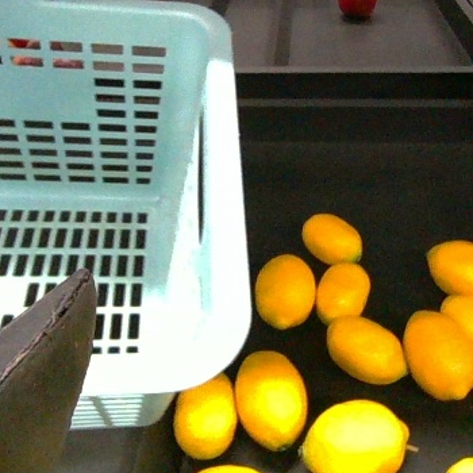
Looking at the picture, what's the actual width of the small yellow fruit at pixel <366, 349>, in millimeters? 53 millimeters, roughly.
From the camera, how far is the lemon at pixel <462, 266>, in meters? Maybe 0.59 meters.
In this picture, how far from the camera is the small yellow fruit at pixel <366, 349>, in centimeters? Roughly 49 centimeters from the viewpoint.
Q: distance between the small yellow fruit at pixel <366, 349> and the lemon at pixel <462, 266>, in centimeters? roughly 17 centimeters
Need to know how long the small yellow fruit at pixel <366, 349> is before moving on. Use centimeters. It's about 8 centimeters long.
